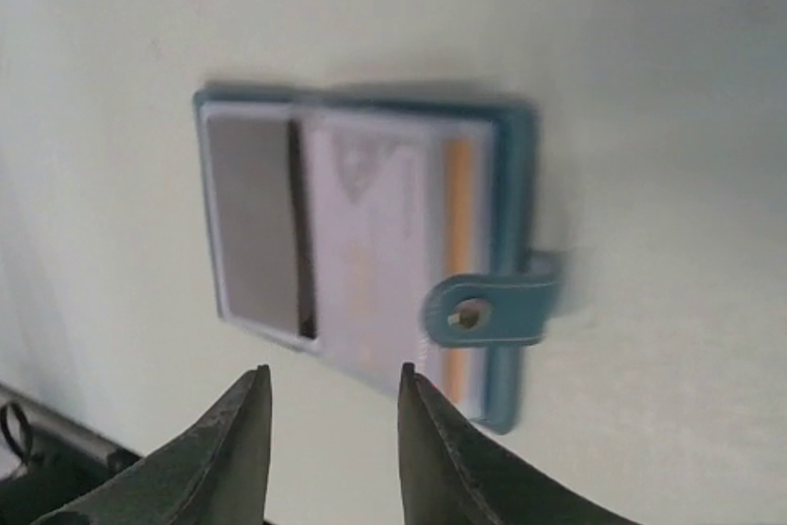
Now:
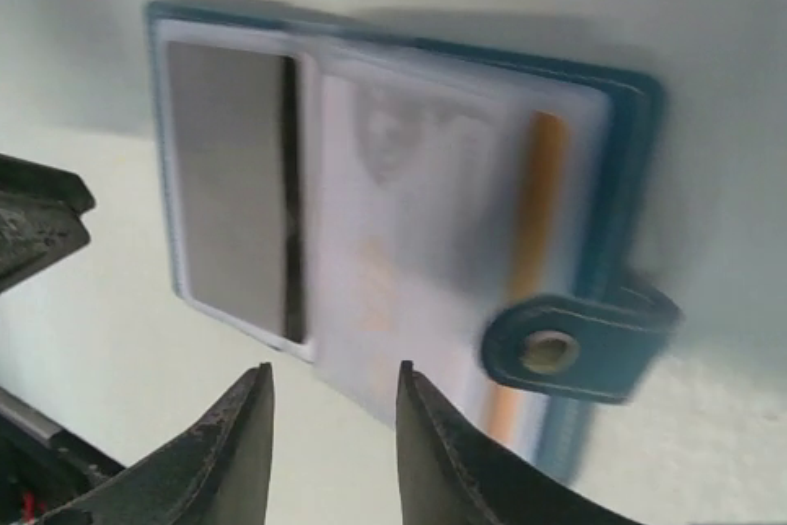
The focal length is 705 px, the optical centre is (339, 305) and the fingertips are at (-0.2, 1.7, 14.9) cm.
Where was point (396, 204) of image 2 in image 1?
[367, 216]
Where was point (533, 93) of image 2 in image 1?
[446, 125]
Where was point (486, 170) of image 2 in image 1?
[421, 182]
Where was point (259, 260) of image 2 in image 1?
[279, 276]
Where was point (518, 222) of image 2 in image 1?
[447, 218]
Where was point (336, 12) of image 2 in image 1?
[322, 88]
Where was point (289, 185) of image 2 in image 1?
[297, 214]
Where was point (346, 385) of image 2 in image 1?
[346, 365]
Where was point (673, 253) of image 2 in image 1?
[563, 229]
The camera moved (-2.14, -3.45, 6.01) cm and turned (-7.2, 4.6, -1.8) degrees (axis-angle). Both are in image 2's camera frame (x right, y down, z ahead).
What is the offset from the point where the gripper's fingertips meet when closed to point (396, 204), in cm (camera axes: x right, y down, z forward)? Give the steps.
Same point in image 1: (367, 216)
Lens distortion: small
Without the rotation = (367, 216) rotated by (7.2, -4.6, 1.8) degrees = (315, 124)
Disparity in x = 315 - 396 = -81 px
Pixels from centre = 315 - 339 = -24 px
Depth = (focal length × move right - pixels from centre × move ahead) / disparity = (705 × (-2.14) - (-24) × 6.01) / (-81) = (-1508.7 - (-144.24)) / (-81) = -1364.46 / (-81) = 16.8 cm
Right of the camera = (x - centre x) × depth / focal length = (396 - 339) × 16.8 / 705 = 1.4 cm
Down from the camera = (y - centre y) × depth / focal length = (204 - 305) × 16.8 / 705 = -2.4 cm
From the fingertips = (right, down, depth) - fingertips = (1.4, -2.4, 16.8) - (-0.2, 1.7, 14.9) = (1.6, -4.1, 1.9) cm
Would the fingertips close on that exact spot? no
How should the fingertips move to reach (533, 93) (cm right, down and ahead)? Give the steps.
Same point in image 1: (446, 125)
Lens distortion: small
Without the rotation = (446, 125) rotated by (7.2, -4.6, 1.8) degrees = (399, 32)
Disparity in x = 399 - 533 = -134 px
Pixels from centre = 399 - 339 = 60 px
Depth = (focal length × move right - pixels from centre × move ahead) / disparity = (705 × (-2.14) - 60 × 6.01) / (-134) = (-1508.7 - 360.6) / (-134) = -1869.3 / (-134) = 13.9 cm
Right of the camera = (x - centre x) × depth / focal length = (533 - 339) × 13.9 / 705 = 3.8 cm
Down from the camera = (y - centre y) × depth / focal length = (93 - 305) × 13.9 / 705 = -4.2 cm
From the fingertips = (right, down, depth) - fingertips = (3.8, -4.2, 13.9) - (-0.2, 1.7, 14.9) = (4.0, -5.9, -1.0) cm
Would the fingertips close on that exact spot? no
